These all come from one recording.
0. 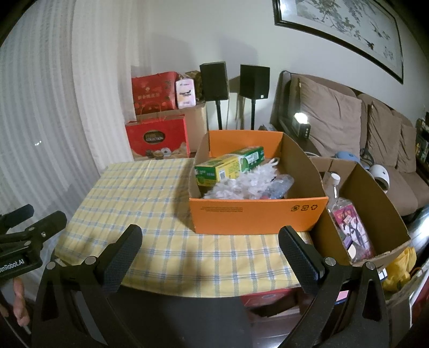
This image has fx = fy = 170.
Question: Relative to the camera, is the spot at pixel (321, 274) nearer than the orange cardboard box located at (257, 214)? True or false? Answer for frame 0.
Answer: true

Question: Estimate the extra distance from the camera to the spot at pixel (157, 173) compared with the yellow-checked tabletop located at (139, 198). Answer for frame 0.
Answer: 8.5 cm

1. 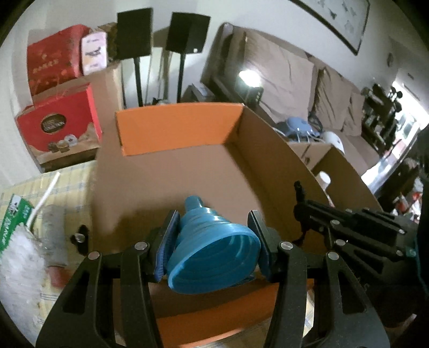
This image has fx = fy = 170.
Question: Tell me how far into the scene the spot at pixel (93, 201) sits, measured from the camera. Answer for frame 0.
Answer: 38.3 cm

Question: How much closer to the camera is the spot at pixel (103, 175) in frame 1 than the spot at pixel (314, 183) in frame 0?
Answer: 13.6 cm

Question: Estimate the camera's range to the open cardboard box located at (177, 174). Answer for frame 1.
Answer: 27.2 cm

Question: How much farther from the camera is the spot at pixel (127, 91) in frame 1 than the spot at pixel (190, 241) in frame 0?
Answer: 46.5 cm

